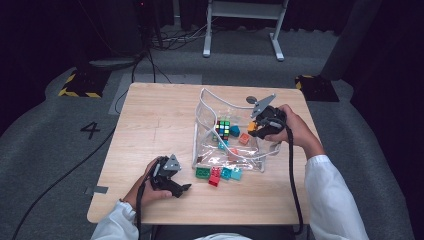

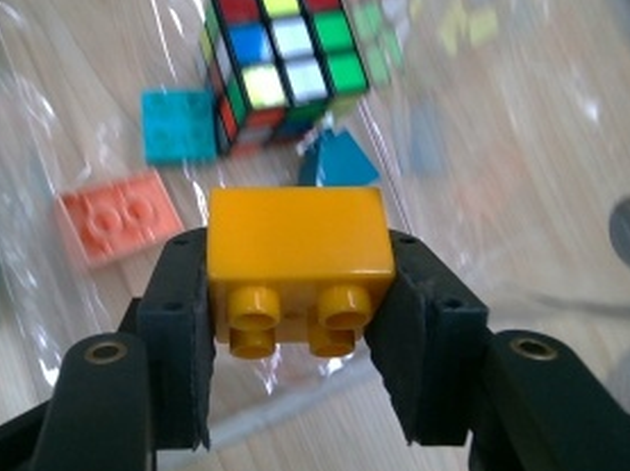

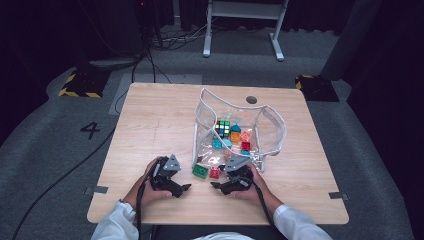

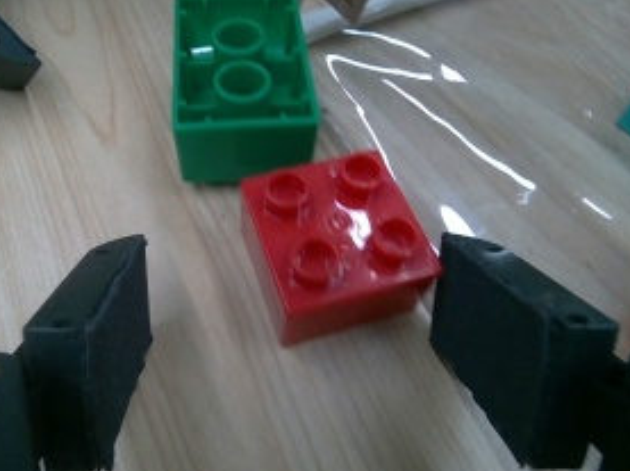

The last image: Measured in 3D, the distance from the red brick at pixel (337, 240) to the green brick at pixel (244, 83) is 4.5 centimetres.
